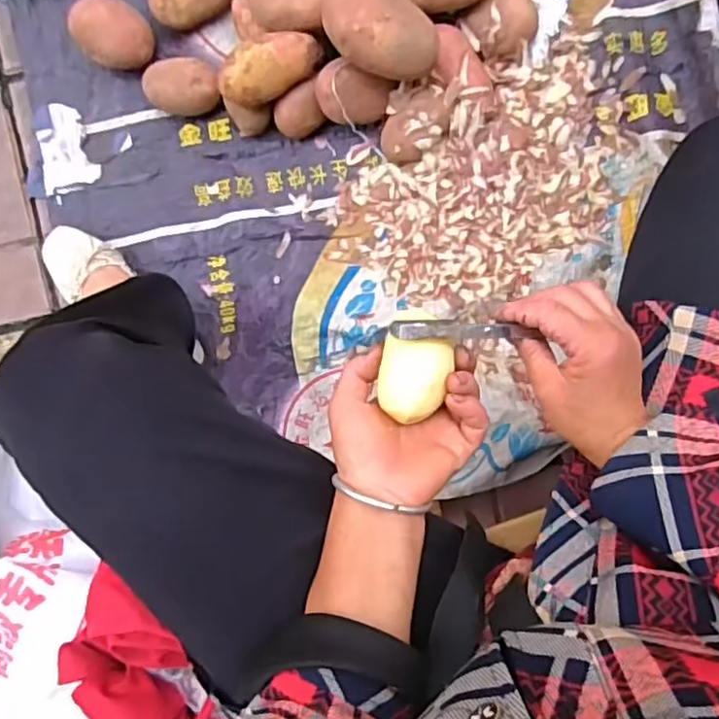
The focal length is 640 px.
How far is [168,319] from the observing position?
69.6 cm

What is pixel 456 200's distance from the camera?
777 millimetres

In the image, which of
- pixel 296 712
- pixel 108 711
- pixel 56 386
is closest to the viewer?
pixel 296 712

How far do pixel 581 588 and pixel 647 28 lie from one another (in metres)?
0.68

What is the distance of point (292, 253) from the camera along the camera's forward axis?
2.700 feet

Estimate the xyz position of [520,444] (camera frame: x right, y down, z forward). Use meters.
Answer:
(0.184, 0.099, 0.711)

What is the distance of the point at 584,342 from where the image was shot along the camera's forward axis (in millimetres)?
403

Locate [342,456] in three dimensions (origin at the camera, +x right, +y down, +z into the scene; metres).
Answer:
(-0.010, 0.066, 0.422)

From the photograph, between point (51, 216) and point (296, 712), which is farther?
point (51, 216)

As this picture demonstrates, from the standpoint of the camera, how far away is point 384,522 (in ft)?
1.32

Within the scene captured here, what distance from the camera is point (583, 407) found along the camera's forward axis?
1.345 ft

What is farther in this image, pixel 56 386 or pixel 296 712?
pixel 56 386

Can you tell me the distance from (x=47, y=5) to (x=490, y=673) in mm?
934

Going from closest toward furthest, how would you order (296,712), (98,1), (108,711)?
1. (296,712)
2. (108,711)
3. (98,1)

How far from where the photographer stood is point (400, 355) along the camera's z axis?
426 millimetres

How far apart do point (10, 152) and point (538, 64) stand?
662 millimetres

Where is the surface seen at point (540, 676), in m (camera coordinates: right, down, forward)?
(0.078, 0.136, 0.257)

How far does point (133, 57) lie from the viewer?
81.8cm

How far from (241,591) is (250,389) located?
427 millimetres

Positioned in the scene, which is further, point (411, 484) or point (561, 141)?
point (561, 141)

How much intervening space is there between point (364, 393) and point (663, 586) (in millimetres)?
222

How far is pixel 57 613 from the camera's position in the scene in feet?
2.72

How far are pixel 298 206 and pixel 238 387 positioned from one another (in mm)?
236
